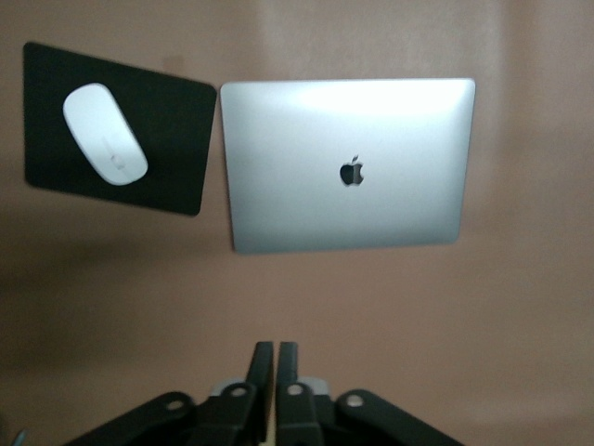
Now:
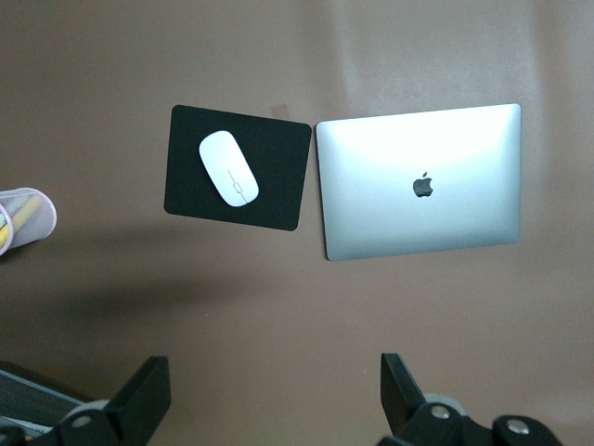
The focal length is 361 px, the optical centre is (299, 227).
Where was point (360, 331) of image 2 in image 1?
[273, 332]
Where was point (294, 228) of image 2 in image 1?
[194, 214]
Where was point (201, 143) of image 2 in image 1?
[67, 99]
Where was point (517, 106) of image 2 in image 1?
[471, 82]
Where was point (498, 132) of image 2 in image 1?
[447, 113]
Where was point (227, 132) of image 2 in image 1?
[103, 86]
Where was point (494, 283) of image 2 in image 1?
[425, 286]
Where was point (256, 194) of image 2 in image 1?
[144, 171]
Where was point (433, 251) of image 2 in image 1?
[361, 248]
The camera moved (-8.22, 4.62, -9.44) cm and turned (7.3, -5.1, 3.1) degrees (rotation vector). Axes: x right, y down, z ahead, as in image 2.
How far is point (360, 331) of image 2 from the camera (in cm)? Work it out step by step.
Match in image 1: (273, 332)
Lens distortion: small
Without the rotation = (273, 332) rotated by (-7.3, 5.1, -3.1) degrees = (312, 384)
Shift in y = 384 − 331 = 53 px
Pixels from centre = 384 − 227 = 157 px
Depth = (focal length × move down − pixels from centre × move ahead) ÷ shift = (361 × 4.62 − 157 × (-9.44)) ÷ 53 = (1667.82 − (-1482.08)) ÷ 53 = 3149.9 ÷ 53 = 59.4 cm
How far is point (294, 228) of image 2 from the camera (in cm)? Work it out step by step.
Match in image 1: (194, 214)
Lens distortion: small
Without the rotation = (194, 214) rotated by (-7.3, 5.1, -3.1) degrees = (228, 265)
Shift in x = 228 − 294 = -66 px
Pixels from centre = 228 − 299 = -71 px
Depth = (focal length × move right − pixels from centre × move ahead) ÷ shift = (361 × (-8.22) − (-71) × (-9.44)) ÷ (-66) = (-2967.42 − 670.24) ÷ (-66) = -3637.66 ÷ (-66) = 55.1 cm
